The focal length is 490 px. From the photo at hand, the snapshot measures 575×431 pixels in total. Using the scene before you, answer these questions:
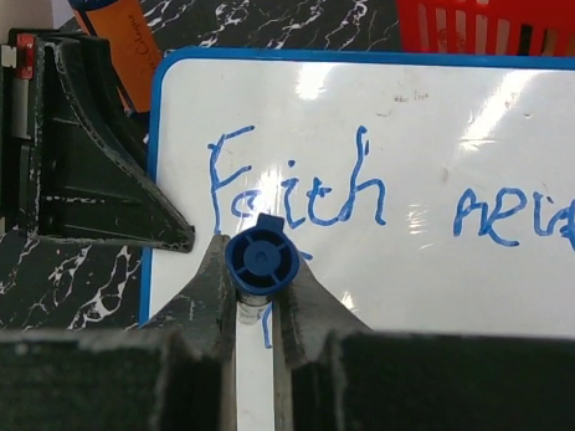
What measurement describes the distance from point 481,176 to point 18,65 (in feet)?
0.728

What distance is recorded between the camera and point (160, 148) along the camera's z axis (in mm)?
263

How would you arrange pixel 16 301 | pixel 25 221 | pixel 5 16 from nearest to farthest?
pixel 5 16 < pixel 25 221 < pixel 16 301

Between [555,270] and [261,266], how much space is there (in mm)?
185

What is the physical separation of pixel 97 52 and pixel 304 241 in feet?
0.482

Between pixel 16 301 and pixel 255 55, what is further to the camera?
pixel 16 301

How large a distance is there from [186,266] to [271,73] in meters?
0.113

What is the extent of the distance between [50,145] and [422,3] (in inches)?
10.65

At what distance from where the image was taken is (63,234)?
25.2 cm

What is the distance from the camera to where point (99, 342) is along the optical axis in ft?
0.126

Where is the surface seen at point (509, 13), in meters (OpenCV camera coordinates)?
(0.143, -0.131, 0.312)

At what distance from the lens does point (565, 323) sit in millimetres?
233

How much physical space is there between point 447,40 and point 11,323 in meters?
0.399

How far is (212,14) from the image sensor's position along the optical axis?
60.1 cm

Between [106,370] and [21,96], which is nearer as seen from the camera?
[106,370]

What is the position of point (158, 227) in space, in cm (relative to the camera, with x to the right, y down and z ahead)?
(-6.9, 0.6, 25.7)

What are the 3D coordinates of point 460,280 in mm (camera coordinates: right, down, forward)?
(83, 31, 240)

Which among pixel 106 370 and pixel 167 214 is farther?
pixel 167 214

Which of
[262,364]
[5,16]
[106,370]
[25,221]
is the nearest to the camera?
[106,370]

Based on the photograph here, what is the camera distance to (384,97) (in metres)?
0.238

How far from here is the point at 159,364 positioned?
0.038 meters

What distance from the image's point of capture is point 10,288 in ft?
1.294

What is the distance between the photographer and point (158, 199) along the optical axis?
0.825 ft
